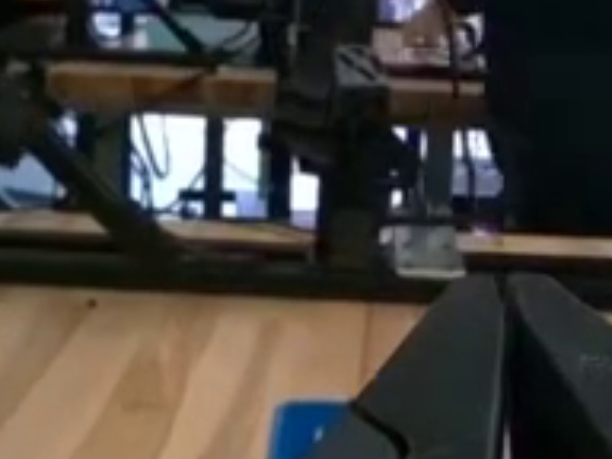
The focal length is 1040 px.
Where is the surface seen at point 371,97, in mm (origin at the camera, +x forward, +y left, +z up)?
(718, -47, 93)

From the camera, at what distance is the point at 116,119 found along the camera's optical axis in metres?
1.766

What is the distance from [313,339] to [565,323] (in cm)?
60.6

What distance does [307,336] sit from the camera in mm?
699

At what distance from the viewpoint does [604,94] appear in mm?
1081

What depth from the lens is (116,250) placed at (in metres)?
0.802

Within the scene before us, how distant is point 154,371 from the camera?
64.1 cm

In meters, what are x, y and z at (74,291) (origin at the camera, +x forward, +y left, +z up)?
(0.769, 0.162, -0.043)

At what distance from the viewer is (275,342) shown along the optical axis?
2.251 ft

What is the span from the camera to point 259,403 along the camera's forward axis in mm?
605

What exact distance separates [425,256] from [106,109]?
1080mm

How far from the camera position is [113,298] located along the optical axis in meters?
0.757

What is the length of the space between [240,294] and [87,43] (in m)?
1.270

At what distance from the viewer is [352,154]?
2.414 ft

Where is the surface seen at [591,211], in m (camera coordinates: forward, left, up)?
(1.110, -0.313, 0.019)

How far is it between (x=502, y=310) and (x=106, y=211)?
0.689m

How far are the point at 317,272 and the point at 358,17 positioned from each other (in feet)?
0.610
